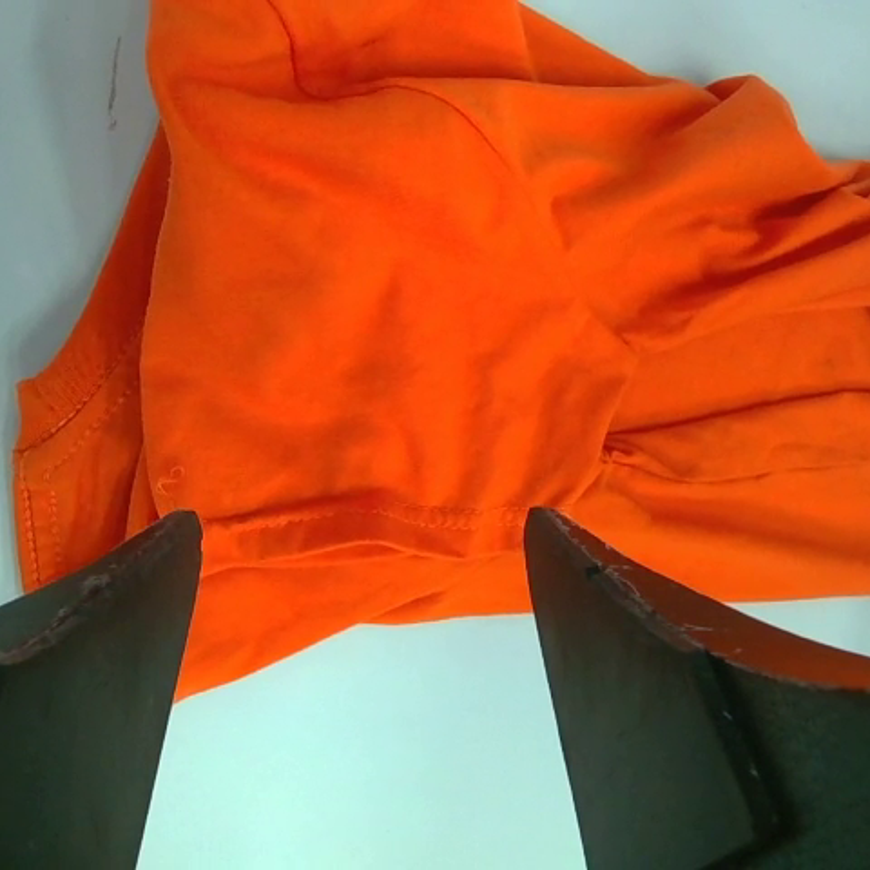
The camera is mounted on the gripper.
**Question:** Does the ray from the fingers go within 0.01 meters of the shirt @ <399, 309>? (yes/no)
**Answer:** No.

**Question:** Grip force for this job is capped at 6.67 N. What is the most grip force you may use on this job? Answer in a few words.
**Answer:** 6.67 N

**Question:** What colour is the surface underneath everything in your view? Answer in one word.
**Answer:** White

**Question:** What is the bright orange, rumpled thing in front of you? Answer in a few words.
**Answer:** An orange shirt

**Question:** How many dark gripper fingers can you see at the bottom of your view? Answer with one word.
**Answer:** Two

